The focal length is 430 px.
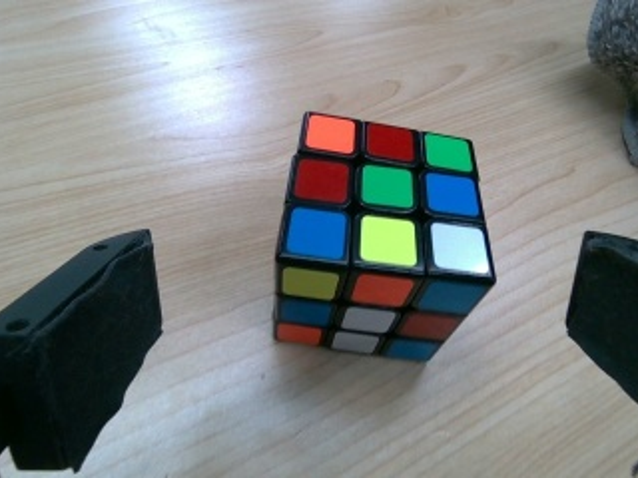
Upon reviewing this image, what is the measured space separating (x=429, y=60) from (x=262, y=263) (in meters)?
0.179

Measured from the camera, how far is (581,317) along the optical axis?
0.083 m

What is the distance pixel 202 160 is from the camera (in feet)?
0.655

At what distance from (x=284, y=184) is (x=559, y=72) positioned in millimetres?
203

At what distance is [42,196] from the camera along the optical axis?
0.587 ft

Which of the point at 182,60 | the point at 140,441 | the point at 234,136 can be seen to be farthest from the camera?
the point at 182,60

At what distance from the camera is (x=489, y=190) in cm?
20.7

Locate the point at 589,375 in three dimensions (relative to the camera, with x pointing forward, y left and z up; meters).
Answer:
(0.157, -0.099, -0.050)

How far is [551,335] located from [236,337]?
0.389 ft

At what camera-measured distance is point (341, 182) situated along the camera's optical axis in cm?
10.7

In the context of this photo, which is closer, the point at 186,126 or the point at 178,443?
the point at 178,443

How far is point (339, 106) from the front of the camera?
232 mm

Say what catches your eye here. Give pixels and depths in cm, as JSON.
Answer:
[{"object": "puzzle cube", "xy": [383, 238], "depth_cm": 10.3}]

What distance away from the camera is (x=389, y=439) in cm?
13.8

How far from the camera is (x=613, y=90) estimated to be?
0.879 ft

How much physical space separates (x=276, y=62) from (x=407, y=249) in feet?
0.591

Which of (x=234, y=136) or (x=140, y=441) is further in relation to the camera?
(x=234, y=136)

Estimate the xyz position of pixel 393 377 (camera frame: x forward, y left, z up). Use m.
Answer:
(0.149, -0.026, -0.048)
